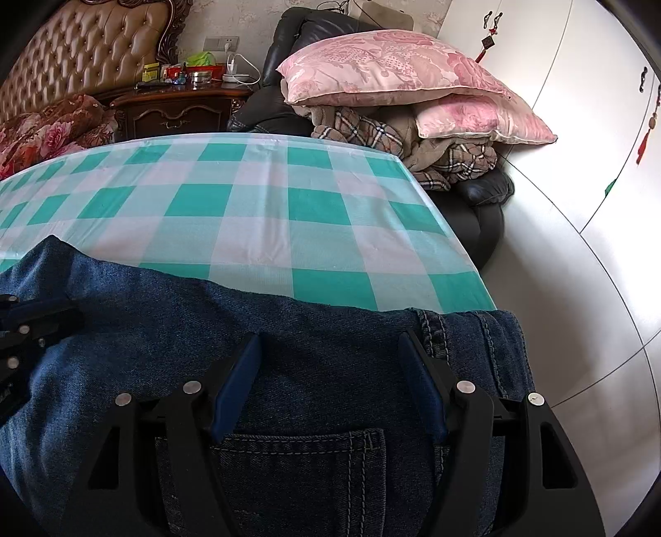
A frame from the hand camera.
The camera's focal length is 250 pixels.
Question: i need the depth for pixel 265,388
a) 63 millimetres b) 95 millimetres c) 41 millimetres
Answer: b)

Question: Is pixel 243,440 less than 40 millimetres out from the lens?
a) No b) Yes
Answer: a)

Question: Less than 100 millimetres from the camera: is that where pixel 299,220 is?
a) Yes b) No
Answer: b)

